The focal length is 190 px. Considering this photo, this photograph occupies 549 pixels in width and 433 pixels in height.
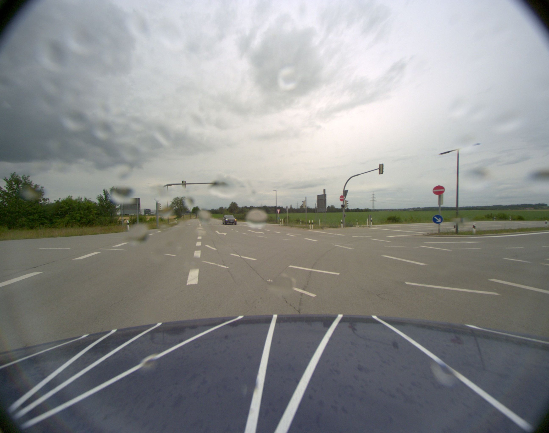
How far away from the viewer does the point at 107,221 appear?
92.9ft

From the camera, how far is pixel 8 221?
2069cm

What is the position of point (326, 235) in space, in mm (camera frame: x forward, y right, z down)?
(15719, 4140, 1389)

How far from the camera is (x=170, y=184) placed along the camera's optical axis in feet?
82.7

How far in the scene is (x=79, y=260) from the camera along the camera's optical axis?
7.21 m

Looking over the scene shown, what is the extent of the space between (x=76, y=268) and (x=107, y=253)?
2.53 metres

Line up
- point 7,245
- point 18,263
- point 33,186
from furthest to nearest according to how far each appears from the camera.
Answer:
point 33,186, point 7,245, point 18,263

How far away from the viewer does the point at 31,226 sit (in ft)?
70.9

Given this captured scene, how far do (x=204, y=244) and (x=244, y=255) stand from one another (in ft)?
13.2

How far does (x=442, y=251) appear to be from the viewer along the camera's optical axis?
900cm

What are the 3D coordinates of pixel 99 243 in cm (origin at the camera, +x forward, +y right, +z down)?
(1138, -1042, 149)

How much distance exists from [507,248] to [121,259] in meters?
18.4

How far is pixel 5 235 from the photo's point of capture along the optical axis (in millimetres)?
13630

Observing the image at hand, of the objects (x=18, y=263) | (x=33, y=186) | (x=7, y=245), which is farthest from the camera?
(x=33, y=186)

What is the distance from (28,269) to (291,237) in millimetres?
11957

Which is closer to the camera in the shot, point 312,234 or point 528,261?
point 528,261

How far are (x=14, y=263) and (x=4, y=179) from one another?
26.7 meters

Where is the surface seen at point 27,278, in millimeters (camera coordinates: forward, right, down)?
(5141, -6610, 1590)

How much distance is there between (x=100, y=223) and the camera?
26882mm

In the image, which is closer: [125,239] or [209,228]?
[125,239]

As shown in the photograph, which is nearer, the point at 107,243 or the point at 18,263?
the point at 18,263

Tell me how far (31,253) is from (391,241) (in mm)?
18470

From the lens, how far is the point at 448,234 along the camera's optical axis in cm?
1547
